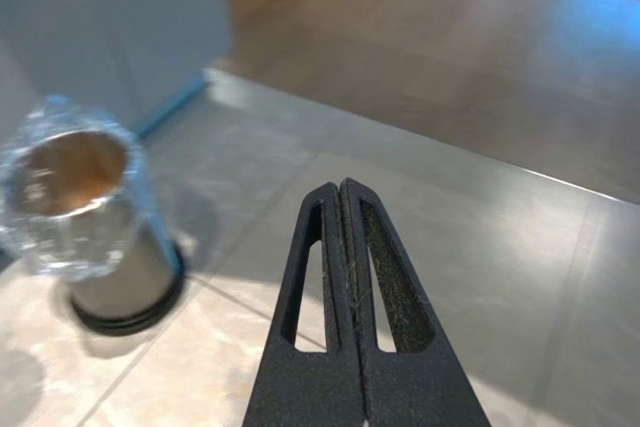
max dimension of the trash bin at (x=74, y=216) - 37.1 cm
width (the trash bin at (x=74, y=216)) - 20.9 cm
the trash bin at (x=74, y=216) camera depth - 65.1 cm
